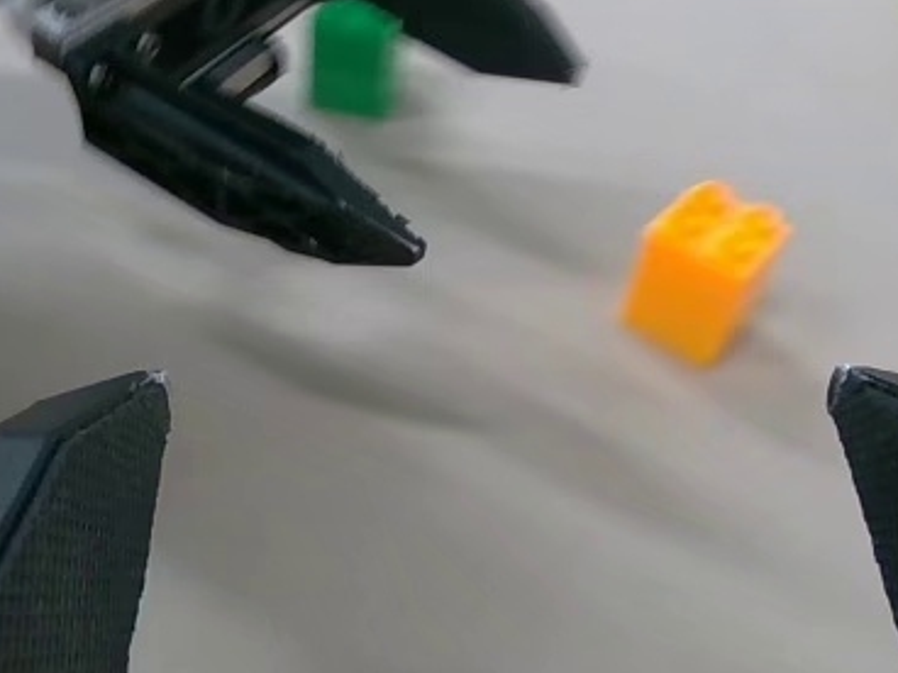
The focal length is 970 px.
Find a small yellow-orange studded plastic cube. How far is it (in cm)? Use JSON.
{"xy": [706, 254], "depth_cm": 25.5}
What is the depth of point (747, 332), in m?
0.292
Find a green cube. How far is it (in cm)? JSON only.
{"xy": [369, 71], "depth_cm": 34.1}
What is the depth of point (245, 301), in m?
0.276
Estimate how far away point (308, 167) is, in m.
0.198
